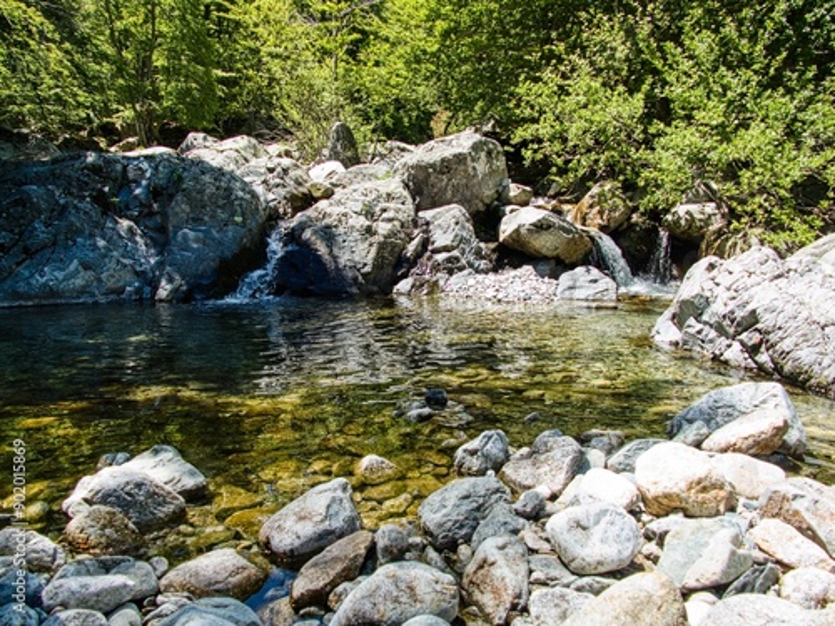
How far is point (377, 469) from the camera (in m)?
4.457
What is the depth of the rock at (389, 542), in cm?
331.6
